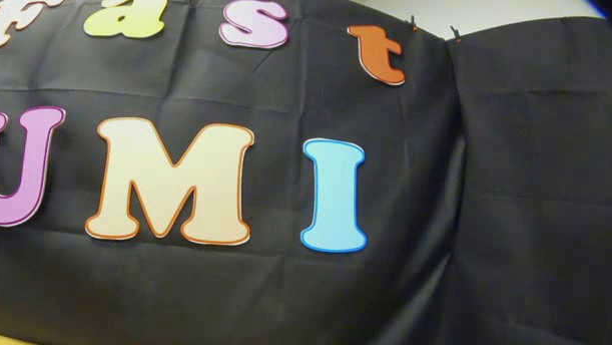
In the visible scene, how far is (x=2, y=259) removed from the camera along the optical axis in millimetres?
447

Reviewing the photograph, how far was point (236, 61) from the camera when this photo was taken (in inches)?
31.84

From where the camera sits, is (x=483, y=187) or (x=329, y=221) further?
(x=483, y=187)

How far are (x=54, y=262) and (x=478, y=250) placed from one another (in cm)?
115.2

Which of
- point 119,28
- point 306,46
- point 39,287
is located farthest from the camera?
point 306,46

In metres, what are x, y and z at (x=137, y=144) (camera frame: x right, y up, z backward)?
(-0.363, 0.085, -0.645)

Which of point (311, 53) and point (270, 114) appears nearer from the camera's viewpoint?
point (270, 114)

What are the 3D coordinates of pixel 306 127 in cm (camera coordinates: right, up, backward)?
(0.4, 13.1, -83.1)

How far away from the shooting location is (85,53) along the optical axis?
65.8 centimetres

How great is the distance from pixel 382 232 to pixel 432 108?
0.536 metres

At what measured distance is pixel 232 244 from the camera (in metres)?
0.677

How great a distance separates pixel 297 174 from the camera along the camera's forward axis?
78.7cm

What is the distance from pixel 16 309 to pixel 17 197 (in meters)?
0.306

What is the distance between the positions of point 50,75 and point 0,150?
0.840 ft

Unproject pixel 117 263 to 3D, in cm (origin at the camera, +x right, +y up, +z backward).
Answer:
(-39.7, -20.7, -56.8)

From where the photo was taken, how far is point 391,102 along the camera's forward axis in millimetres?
970

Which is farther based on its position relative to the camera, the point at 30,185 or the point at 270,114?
the point at 270,114

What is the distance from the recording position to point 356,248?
2.592 ft

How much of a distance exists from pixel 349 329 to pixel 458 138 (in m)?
0.804

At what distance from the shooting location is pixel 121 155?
24.58 inches

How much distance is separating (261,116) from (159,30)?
0.410 metres

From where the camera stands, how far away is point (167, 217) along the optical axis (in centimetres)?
63.5

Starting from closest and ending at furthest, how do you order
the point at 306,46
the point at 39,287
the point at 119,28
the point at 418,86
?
the point at 39,287 < the point at 119,28 < the point at 306,46 < the point at 418,86
